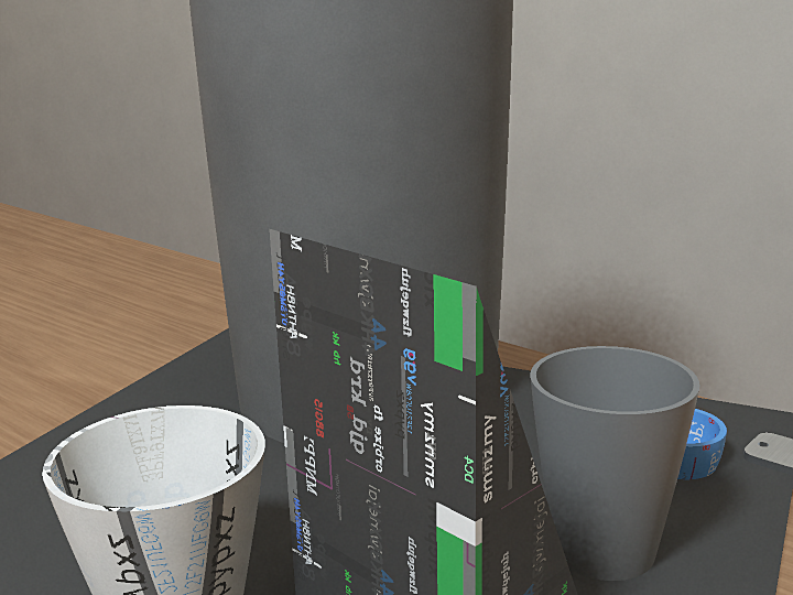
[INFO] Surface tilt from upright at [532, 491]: 0 deg
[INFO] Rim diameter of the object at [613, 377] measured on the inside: 5 centimeters
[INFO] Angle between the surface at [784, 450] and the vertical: 90 deg
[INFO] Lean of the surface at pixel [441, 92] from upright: 1 deg
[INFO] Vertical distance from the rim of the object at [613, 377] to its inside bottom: 5 centimeters
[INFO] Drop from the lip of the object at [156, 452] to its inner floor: 5 centimeters
